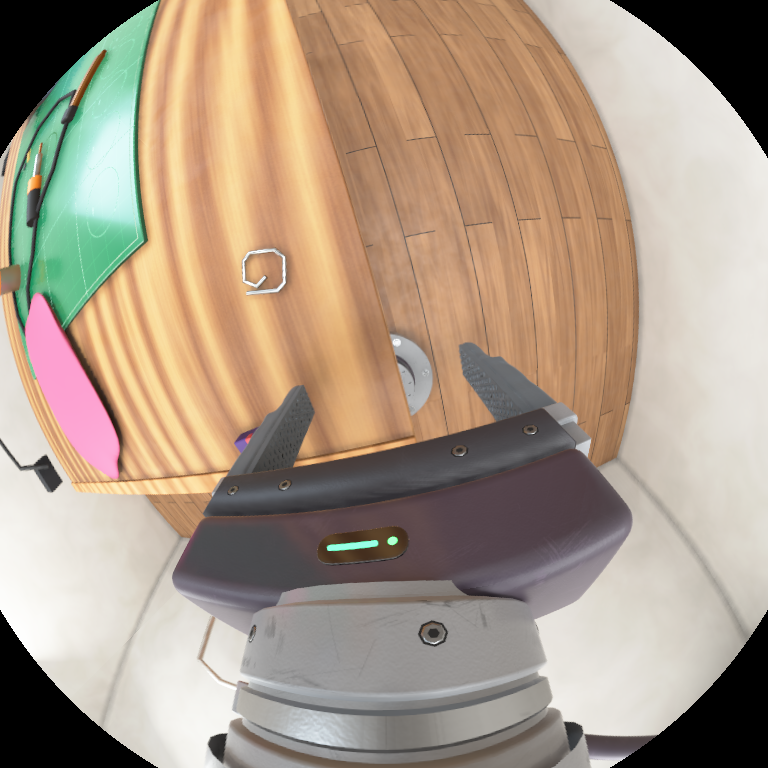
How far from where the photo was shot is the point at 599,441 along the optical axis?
119.6 centimetres

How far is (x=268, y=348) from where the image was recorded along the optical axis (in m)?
0.211

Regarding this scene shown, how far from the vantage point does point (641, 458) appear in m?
1.015

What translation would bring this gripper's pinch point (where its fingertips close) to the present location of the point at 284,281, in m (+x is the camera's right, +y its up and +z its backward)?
(-0.076, 0.076, 0.000)

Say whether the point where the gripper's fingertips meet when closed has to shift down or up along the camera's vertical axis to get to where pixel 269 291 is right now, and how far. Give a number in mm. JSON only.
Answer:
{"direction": "up", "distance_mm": 70}

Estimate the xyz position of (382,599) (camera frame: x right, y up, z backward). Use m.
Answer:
(0.000, -0.032, -0.031)

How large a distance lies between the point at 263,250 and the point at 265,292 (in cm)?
3.4

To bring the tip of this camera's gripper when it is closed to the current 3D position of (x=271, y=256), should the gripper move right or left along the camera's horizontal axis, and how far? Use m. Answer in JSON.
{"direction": "left", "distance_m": 0.088}

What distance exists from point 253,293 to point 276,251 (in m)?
0.038

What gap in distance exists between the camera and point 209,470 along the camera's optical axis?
0.878 feet

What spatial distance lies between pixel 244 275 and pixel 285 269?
0.036 meters

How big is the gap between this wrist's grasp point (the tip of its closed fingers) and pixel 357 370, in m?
0.041

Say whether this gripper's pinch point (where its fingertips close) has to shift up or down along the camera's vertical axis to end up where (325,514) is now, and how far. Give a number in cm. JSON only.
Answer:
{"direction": "down", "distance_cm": 3.3}

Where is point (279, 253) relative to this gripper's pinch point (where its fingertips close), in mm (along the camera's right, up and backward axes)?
(-79, 96, 9)

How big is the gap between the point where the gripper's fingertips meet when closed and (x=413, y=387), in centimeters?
74.0

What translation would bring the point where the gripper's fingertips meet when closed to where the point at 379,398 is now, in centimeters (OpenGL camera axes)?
(-0.3, -1.5, -4.5)

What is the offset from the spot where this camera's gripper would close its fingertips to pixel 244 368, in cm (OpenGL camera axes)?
(-12.4, 1.1, -3.2)

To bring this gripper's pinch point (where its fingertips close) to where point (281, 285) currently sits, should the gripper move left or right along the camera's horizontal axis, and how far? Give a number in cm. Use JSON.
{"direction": "left", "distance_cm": 7.9}

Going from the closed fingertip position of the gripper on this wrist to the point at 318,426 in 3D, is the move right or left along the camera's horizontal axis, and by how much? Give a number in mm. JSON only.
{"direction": "left", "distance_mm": 60}

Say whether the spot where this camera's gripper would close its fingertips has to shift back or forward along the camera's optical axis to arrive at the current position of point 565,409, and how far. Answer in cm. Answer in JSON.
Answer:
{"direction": "back", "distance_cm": 10.6}
